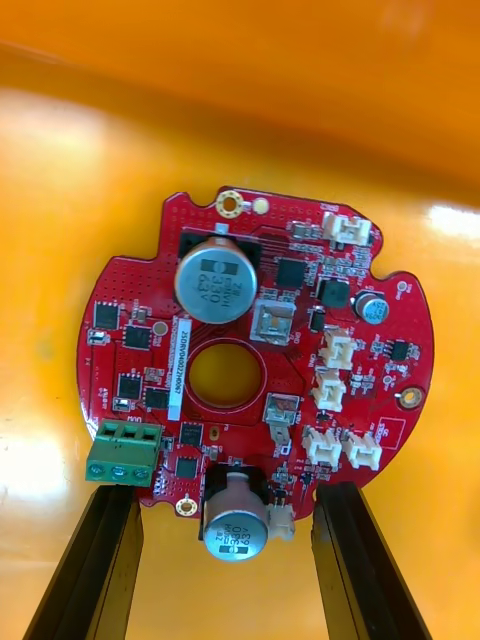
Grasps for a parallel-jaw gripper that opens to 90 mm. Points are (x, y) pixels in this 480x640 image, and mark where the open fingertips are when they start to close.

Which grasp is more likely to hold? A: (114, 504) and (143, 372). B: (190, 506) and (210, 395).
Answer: A

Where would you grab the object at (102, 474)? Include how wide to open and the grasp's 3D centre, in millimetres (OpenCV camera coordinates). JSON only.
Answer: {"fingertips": [[120, 490], [137, 390]], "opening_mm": 31, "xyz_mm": [-26, 34, 100]}

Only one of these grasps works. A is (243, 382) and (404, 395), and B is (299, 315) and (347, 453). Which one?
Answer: A

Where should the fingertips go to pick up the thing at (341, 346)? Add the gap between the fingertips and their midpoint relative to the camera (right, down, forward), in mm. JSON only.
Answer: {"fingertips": [[274, 359], [385, 367]], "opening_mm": 28, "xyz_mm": [25, 13, 97]}

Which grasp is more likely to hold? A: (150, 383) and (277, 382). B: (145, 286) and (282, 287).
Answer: B

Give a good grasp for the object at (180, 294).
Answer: [[129, 274], [299, 272]]

